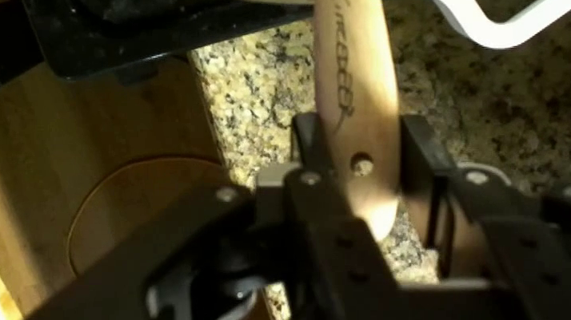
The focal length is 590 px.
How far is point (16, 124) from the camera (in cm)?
127.7
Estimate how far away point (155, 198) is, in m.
1.33
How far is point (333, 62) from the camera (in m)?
0.17
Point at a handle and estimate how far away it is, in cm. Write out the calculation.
Position in the image: (356, 82)
Endpoints: (313, 28), (384, 22)
Apparent size = sqrt((384 - 313)**2 + (28 - 22)**2) = 71 px
Actual size ~ 2.0 cm
Depth = focal length * actual size / apparent size = 590 * 2.0 / 71 = 16.6 cm
